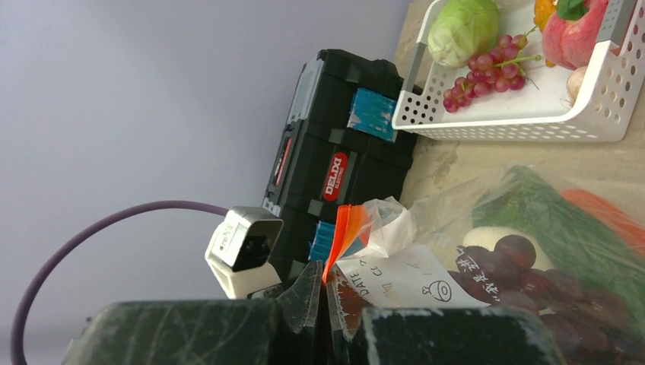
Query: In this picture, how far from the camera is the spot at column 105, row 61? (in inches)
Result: 23.9 in
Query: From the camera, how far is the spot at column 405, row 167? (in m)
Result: 0.587 m
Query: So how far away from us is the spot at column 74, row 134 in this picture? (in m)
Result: 0.604 m
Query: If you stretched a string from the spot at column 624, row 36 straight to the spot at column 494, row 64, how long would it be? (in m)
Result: 0.158 m
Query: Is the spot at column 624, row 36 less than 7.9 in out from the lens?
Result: nope
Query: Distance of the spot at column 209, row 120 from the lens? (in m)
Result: 0.678 m
